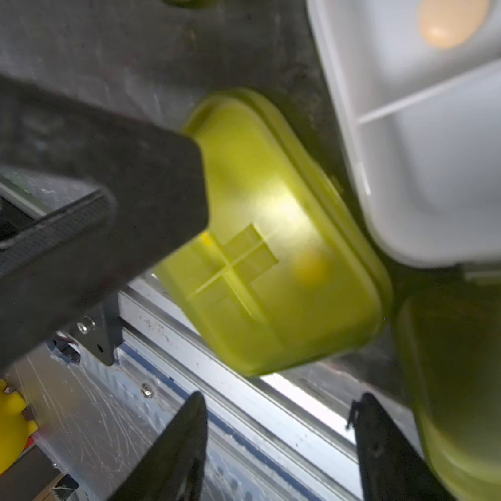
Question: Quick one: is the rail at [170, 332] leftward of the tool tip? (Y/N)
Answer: Y.

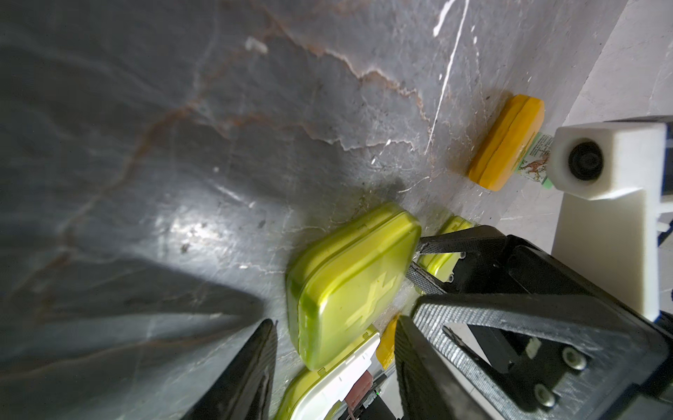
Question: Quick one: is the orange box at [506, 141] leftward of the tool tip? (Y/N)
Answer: N.

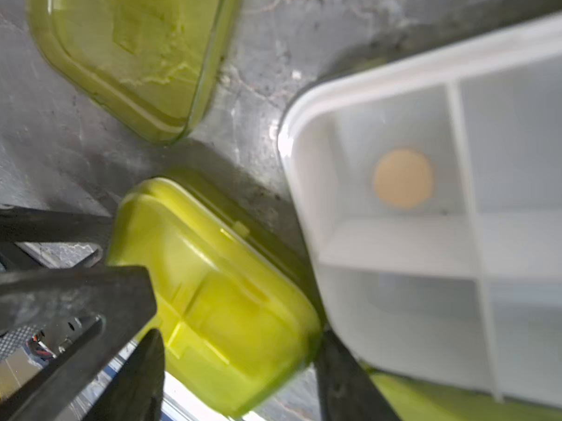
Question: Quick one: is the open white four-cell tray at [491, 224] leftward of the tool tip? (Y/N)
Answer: N.

